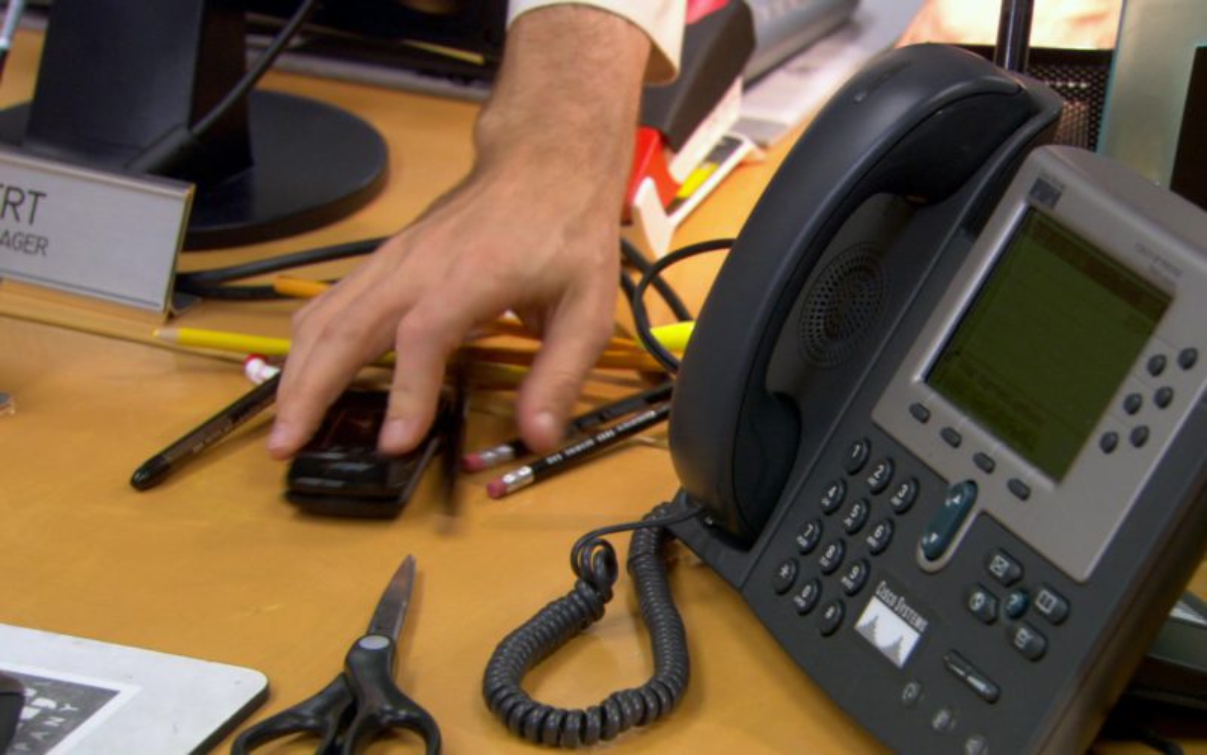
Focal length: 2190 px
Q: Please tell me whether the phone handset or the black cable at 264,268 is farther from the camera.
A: That's the black cable.
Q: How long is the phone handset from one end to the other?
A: My estimate is 16.2 centimeters.
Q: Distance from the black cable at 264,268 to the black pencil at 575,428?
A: approx 18.2 centimeters
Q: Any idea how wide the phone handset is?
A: Close to 5.5 centimeters.
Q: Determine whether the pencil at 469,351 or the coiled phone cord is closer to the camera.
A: It's the coiled phone cord.
